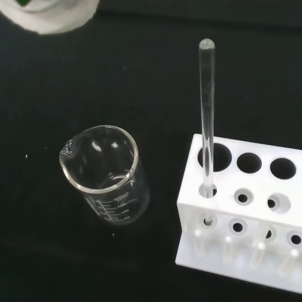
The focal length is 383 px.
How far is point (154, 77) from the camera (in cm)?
50.6
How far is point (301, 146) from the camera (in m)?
0.43
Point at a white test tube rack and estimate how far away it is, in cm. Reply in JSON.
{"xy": [280, 213], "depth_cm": 31.1}
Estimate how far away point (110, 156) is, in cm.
38.5
